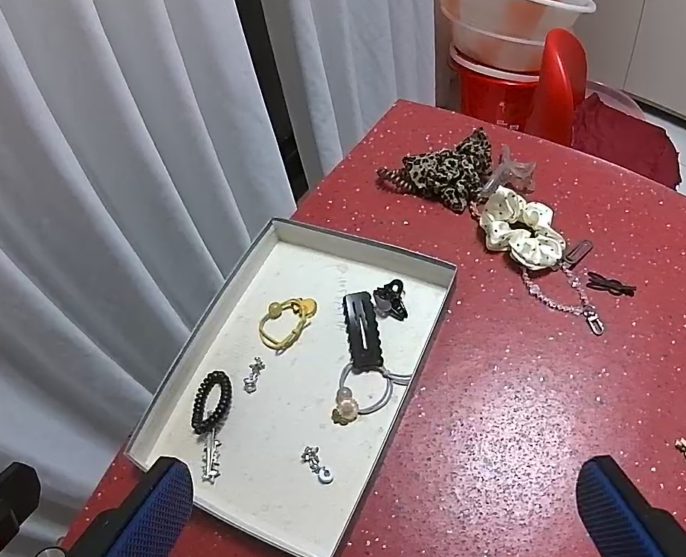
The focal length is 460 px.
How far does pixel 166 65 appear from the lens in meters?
0.468

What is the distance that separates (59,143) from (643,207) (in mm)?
666

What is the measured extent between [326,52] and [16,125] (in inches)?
21.04

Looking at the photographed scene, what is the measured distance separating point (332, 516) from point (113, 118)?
0.449 m

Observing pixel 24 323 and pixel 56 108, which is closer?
pixel 56 108

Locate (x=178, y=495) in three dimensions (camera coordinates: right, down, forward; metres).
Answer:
(-0.043, 0.053, 0.100)

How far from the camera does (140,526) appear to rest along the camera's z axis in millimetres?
81

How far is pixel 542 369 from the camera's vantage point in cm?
37.9

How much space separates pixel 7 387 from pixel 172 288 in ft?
0.933

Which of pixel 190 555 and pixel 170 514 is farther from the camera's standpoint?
pixel 190 555

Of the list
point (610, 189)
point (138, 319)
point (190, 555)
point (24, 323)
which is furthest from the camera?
point (138, 319)

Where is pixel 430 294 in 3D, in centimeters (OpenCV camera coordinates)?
(8.5, 1.5, 44.2)

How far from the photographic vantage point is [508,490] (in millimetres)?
321

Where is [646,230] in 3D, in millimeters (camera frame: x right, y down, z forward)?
(359, -68, 459)

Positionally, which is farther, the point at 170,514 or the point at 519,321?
the point at 519,321

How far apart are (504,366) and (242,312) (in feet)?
0.863

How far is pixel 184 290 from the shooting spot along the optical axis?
656 mm

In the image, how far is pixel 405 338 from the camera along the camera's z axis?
41.5 cm

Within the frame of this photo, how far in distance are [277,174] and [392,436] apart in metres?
0.510

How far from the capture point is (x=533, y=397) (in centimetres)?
36.5

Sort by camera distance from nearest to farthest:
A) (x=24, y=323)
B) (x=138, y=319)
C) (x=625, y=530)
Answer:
(x=625, y=530)
(x=24, y=323)
(x=138, y=319)

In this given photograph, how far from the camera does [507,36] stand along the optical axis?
3.293 ft

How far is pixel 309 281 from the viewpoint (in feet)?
1.547
